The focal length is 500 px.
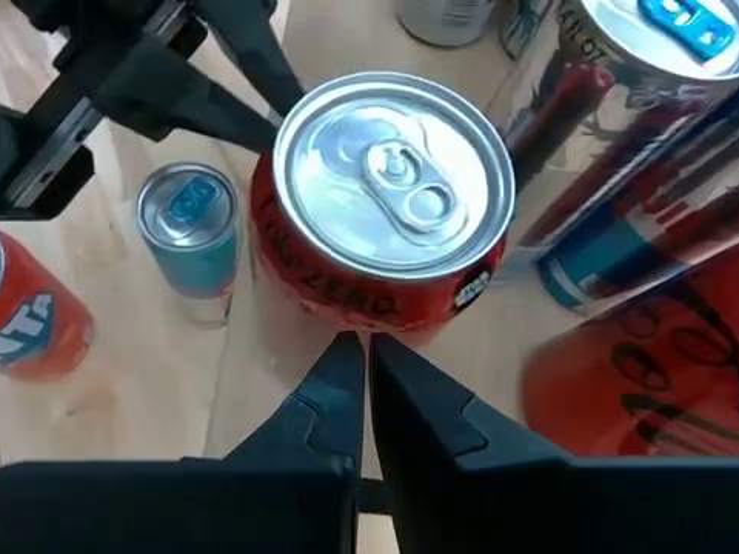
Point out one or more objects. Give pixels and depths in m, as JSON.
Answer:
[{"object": "red can", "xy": [394, 208], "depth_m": 0.118}]

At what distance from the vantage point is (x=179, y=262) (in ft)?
0.83

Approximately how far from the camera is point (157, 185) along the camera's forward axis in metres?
0.25

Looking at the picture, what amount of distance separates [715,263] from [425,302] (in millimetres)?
82

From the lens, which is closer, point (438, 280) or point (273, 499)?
point (273, 499)

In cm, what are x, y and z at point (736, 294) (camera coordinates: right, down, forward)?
(8.9, 0.4, 12.8)

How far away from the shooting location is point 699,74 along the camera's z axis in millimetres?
126

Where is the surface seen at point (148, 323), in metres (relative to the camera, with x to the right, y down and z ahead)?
(-0.160, 0.034, 0.351)

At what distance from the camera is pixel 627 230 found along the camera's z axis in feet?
0.63

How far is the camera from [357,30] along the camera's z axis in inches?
11.63

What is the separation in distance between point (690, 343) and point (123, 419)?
1.054ft

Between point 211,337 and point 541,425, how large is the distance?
0.24 meters

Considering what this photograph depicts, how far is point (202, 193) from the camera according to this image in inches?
9.87

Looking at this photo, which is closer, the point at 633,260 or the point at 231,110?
the point at 231,110

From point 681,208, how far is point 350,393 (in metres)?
0.15

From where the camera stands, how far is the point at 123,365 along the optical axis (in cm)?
33.7

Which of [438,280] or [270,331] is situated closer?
[438,280]

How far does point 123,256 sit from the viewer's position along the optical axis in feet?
1.20
